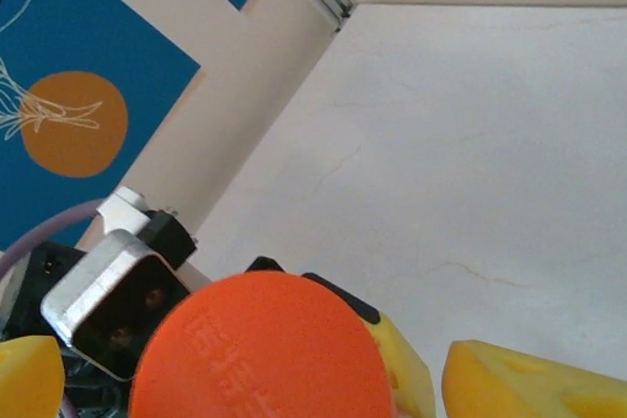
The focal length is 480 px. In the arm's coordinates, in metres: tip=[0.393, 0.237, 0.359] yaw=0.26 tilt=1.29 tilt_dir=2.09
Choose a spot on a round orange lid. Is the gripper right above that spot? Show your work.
Round orange lid: pixel (261, 384)
Spot straight below the gripper: (252, 360)
Offset right in the image ≈ 0.005 m
Offset up in the image ≈ -0.007 m
Image right, in the arm's axes = (cos(yaw), sin(yaw)) = (cos(0.26), sin(0.26)) = (0.966, 0.257)
Image up, in the arm's axes = (-sin(yaw), cos(yaw)) = (-0.257, 0.966)
Move = offset right × image right + offset up × image up = 0.005 × (0.966, 0.257) + (-0.007) × (-0.257, 0.966) = (0.007, -0.005) m
Goal = tip + move = (0.393, 0.237) + (0.007, -0.005) = (0.400, 0.232) m
Distance to move = √(0.007² + (-0.005)²) = 0.009 m
Lined up (within 0.02 m)? 0.009 < 0.02, so yes
